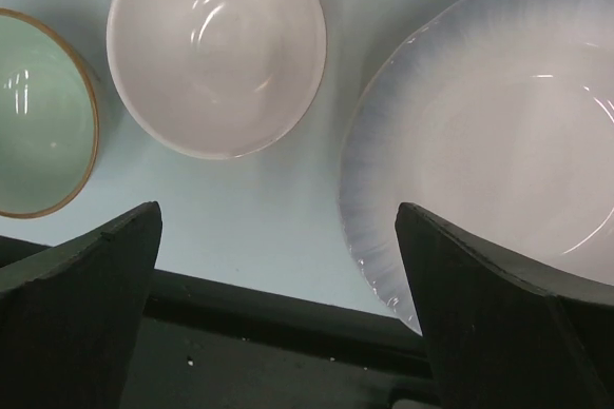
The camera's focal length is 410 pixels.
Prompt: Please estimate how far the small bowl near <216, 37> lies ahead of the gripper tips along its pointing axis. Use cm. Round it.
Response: 15 cm.

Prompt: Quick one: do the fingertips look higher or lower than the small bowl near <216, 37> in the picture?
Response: Lower.

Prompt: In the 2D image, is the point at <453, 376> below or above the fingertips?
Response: Below.

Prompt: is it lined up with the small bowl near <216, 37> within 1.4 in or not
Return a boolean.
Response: False

